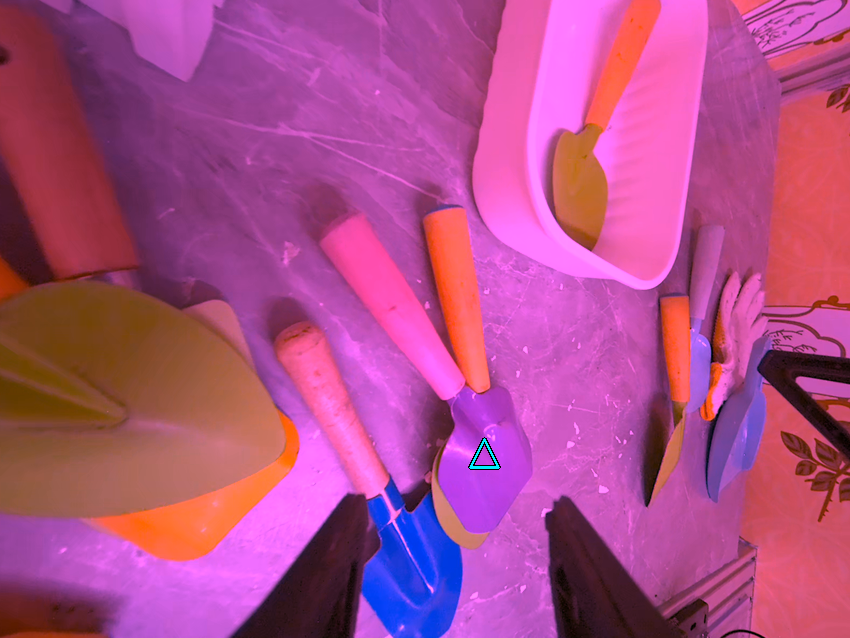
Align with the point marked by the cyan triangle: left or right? Right
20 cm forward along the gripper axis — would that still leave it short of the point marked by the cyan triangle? No
